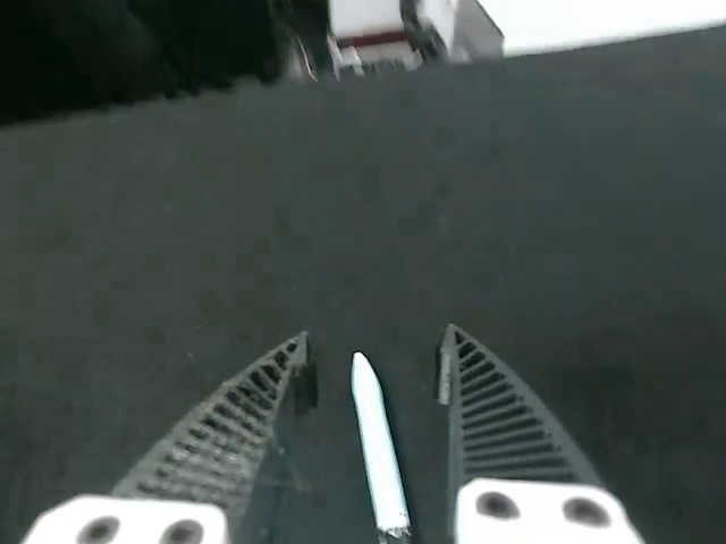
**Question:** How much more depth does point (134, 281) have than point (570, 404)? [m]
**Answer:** 0.046

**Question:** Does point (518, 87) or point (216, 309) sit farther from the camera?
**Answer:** point (518, 87)

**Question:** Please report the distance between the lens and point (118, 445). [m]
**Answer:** 0.219

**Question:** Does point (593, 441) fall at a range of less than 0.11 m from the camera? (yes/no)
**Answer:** no

